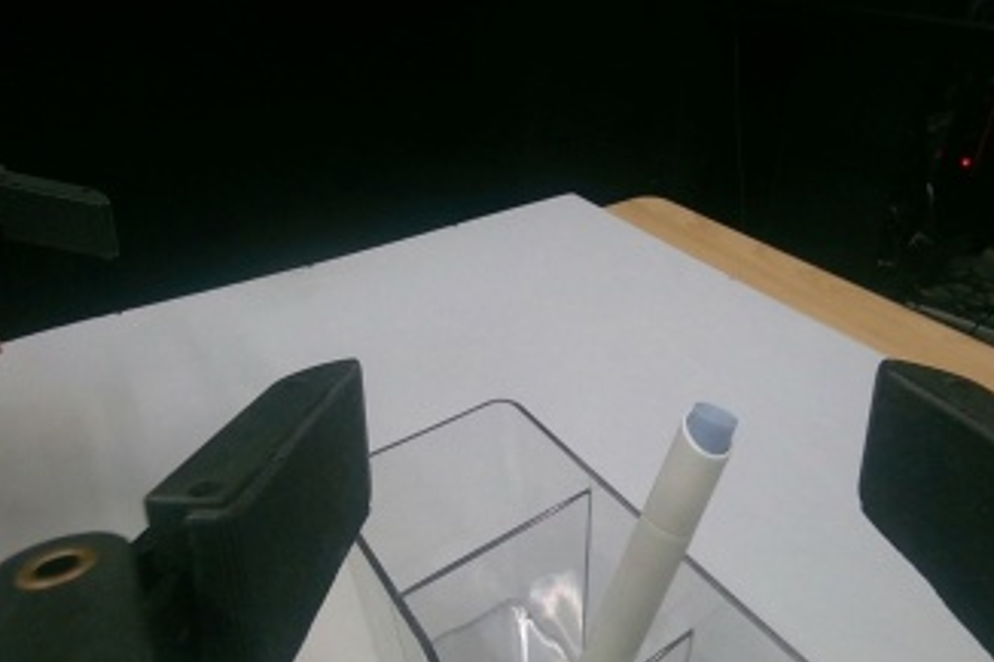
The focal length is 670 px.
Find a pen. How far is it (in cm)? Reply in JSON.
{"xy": [663, 550], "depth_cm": 15.3}
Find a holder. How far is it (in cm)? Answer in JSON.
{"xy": [464, 596], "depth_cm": 17.8}
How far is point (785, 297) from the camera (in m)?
0.509
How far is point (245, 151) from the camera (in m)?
0.605
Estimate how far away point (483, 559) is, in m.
0.171
